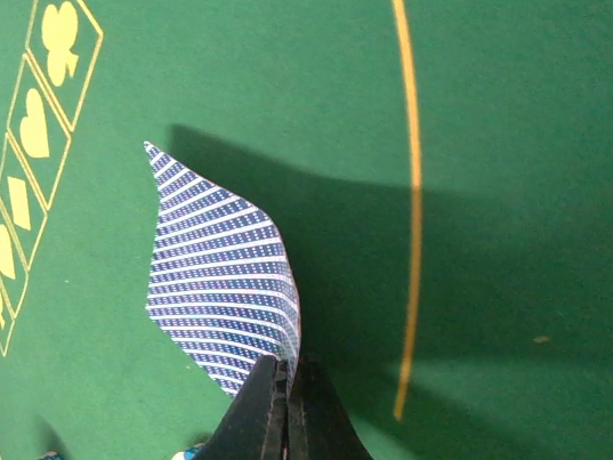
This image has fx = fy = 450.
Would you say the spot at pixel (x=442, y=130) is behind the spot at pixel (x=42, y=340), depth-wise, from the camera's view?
no
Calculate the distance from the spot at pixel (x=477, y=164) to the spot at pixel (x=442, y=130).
0.8 centimetres
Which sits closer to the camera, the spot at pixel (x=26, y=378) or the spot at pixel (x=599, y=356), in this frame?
the spot at pixel (x=599, y=356)
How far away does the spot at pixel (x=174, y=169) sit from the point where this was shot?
12.0 centimetres
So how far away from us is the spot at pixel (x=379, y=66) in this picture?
8.3 centimetres
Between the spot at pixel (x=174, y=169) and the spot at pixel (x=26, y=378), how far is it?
19.9 centimetres
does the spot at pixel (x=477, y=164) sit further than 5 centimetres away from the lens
yes
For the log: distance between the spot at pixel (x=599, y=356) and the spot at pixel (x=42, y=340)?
23.3 centimetres
